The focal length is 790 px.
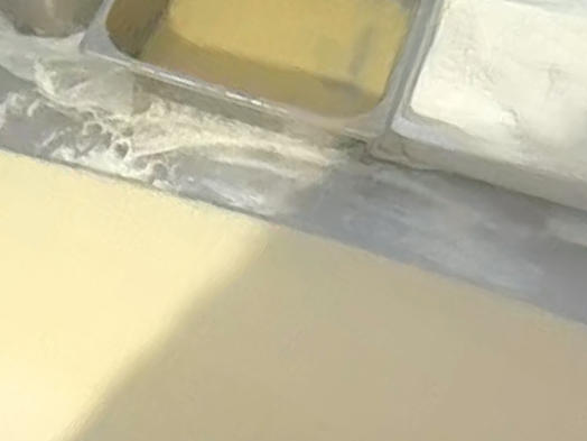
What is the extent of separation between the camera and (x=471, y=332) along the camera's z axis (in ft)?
2.377

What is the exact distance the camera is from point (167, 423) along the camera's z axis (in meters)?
0.733

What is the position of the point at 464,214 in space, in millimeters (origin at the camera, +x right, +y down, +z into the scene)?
(172, -6, 798)

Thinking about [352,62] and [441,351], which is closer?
[441,351]

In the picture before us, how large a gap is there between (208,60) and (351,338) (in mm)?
369

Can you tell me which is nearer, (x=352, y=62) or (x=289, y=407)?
(x=289, y=407)

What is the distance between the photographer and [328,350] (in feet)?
2.397

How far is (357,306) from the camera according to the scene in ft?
2.428

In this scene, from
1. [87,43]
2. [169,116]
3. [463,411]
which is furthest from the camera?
[169,116]

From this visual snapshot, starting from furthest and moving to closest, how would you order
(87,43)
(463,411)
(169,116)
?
(169,116) → (87,43) → (463,411)

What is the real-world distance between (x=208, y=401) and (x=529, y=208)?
367mm

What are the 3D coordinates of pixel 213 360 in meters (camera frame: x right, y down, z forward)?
(-0.075, 0.129, 0.746)

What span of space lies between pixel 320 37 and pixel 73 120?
0.963 feet

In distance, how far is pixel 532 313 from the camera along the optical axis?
0.740 metres

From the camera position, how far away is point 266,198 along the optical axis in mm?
826

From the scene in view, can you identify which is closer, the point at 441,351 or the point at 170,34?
the point at 441,351

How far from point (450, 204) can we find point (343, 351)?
0.192m

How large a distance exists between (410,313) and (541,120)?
0.762 ft

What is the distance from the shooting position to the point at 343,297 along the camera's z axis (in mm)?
744

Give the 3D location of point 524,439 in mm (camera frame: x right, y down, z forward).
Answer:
(195, 183, 683)

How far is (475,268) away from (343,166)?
0.559ft

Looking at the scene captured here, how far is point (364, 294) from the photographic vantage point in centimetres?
74.5

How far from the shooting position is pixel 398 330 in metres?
0.730
